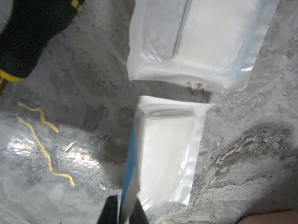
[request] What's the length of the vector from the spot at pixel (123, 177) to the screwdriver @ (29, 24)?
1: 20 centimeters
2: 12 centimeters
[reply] 2
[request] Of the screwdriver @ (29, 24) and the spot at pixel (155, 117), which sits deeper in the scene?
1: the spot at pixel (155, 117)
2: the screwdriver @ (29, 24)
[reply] 1
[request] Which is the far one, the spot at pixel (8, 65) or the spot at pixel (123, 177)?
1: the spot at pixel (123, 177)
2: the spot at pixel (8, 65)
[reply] 1
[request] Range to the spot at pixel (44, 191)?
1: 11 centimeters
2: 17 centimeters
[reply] 1
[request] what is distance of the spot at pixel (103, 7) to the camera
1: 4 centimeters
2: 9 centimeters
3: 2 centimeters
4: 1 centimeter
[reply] 2
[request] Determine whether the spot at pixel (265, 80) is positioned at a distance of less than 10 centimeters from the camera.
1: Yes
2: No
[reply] 2
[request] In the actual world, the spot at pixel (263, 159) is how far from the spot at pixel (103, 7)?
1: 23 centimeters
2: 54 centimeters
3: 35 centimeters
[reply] 1
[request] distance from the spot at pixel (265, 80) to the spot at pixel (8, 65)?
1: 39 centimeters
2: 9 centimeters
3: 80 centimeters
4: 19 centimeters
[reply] 4
